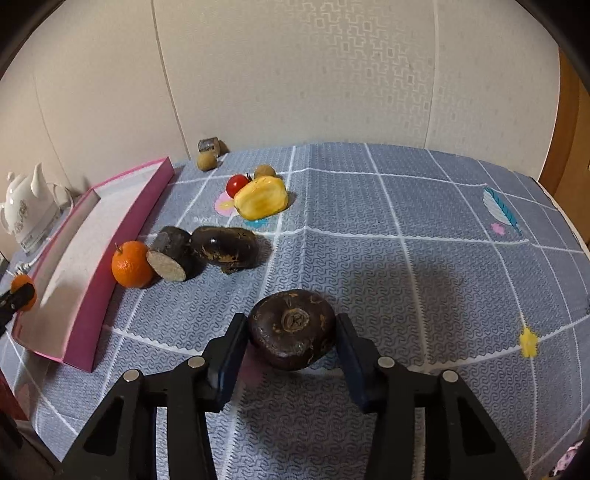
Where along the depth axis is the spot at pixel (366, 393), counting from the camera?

It's roughly 6.5 cm from the lens.

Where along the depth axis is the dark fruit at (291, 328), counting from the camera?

It's roughly 10.7 cm from the lens.

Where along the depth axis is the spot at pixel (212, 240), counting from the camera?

It's roughly 13.3 cm from the lens.

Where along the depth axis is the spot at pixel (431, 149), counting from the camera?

It's roughly 28.8 cm from the lens.

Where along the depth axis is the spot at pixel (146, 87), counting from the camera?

It's roughly 22.9 cm from the lens.

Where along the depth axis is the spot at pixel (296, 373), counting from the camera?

It's roughly 11.3 cm from the lens.

